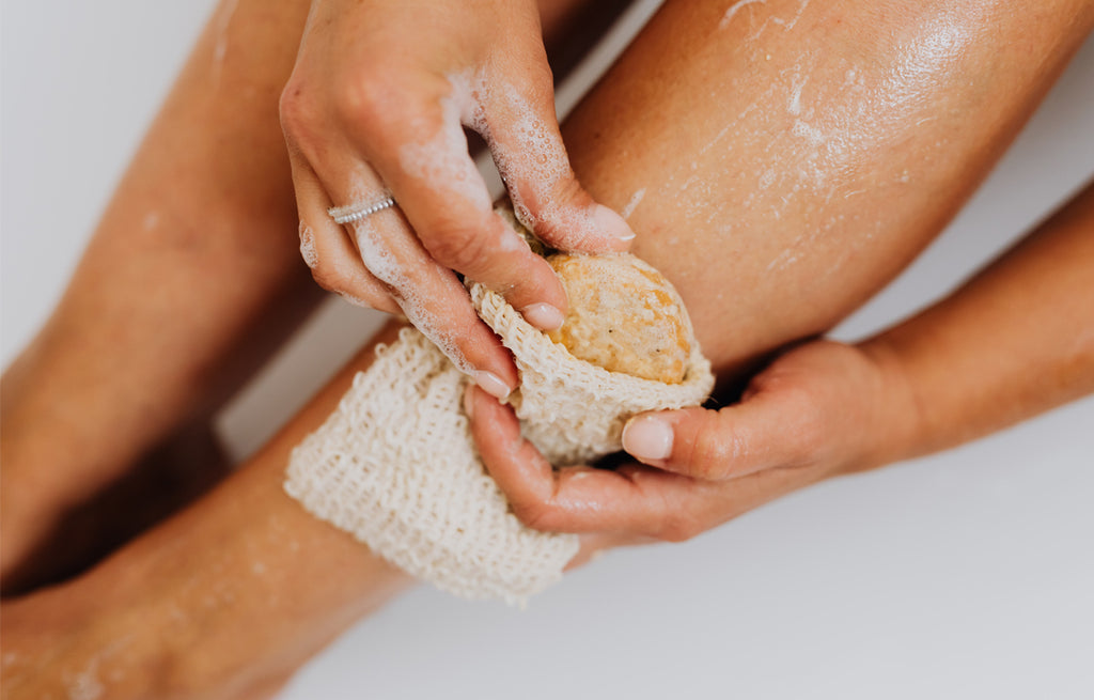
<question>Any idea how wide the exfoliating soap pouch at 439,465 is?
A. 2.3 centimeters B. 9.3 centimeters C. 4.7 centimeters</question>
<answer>B. 9.3 centimeters</answer>
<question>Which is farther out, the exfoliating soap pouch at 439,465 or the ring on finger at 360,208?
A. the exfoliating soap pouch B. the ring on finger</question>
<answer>A. the exfoliating soap pouch</answer>
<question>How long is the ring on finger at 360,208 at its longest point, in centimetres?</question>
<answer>1.7 centimeters</answer>
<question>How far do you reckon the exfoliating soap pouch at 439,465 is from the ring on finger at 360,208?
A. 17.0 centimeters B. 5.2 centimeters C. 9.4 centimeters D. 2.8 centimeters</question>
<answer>C. 9.4 centimeters</answer>
